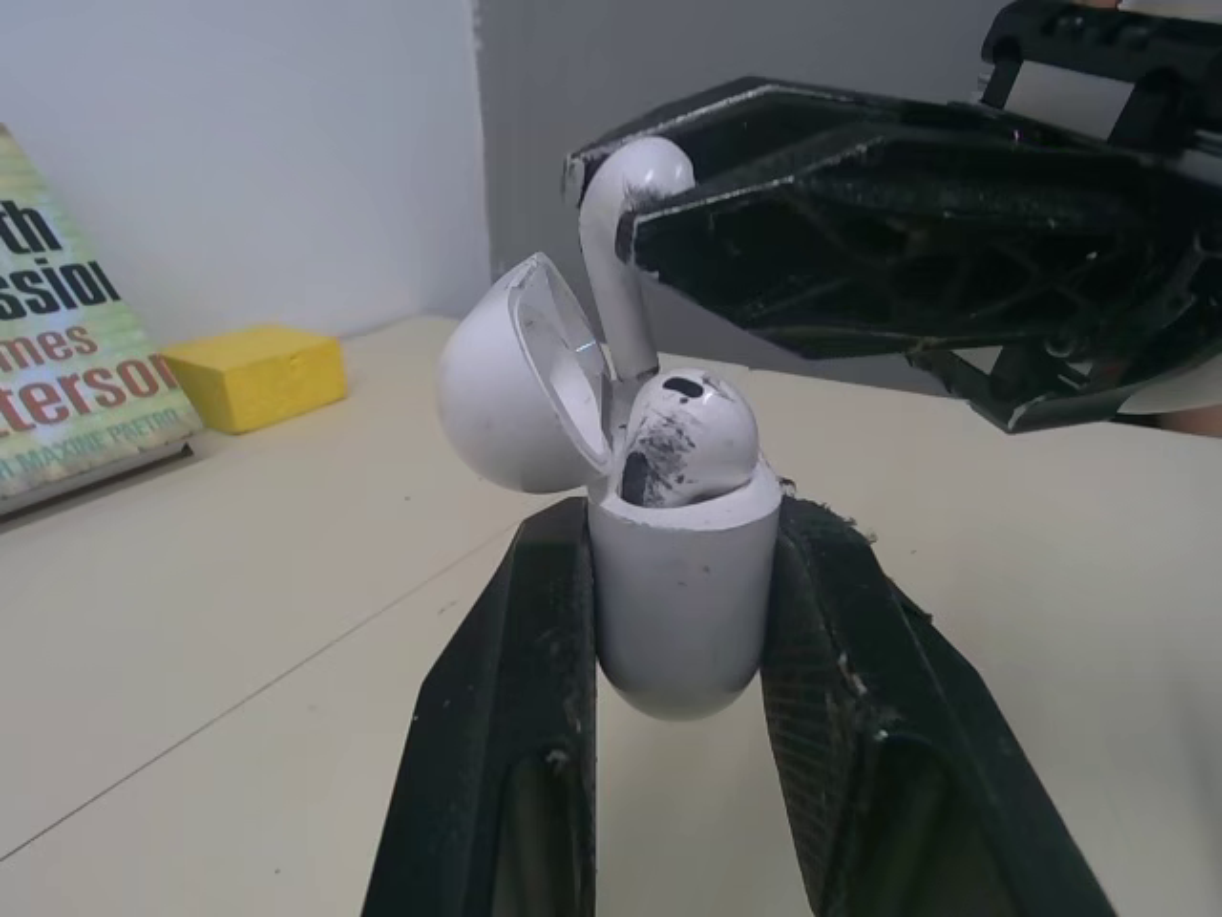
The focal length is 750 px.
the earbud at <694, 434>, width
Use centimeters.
About 1.3 cm.
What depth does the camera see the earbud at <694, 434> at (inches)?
About 2.9 in.
